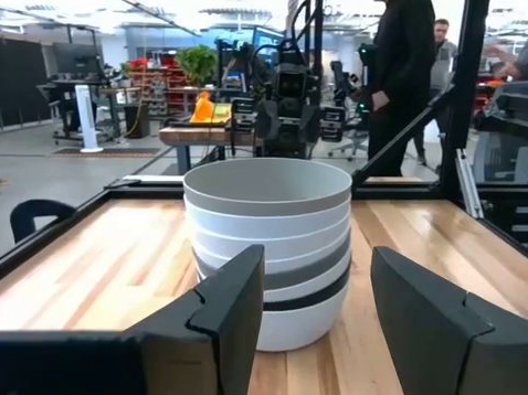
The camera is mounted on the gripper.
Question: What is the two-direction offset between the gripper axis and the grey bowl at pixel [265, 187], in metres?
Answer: left: 0.041 / down: 0.068

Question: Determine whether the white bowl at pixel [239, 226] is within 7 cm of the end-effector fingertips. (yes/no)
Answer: no

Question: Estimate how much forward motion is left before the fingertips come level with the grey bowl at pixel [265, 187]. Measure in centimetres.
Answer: 29.1

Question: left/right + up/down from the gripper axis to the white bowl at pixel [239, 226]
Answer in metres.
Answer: left: 0.052 / down: 0.060

